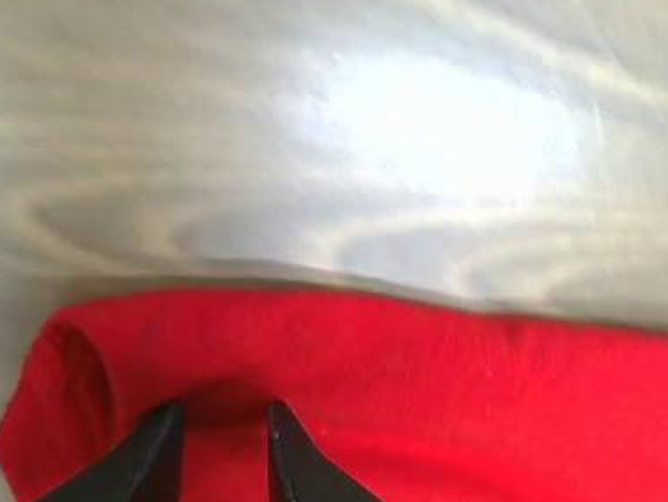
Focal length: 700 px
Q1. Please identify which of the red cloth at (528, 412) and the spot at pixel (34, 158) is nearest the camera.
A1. The spot at pixel (34, 158) is nearer the lens.

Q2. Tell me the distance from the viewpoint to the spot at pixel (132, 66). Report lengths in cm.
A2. I'd estimate 12.9cm.

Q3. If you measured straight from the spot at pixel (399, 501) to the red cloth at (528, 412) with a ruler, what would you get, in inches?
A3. 1.5in

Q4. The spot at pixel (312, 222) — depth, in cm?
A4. Roughly 15.0cm.

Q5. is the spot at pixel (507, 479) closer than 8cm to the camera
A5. no

